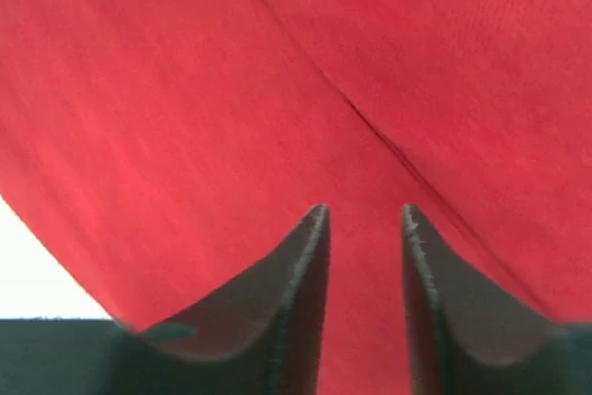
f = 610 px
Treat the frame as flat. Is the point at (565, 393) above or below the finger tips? below
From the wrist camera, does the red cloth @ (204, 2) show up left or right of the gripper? left
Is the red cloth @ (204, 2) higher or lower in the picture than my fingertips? higher
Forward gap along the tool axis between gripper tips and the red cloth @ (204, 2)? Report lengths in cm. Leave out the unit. 9.8
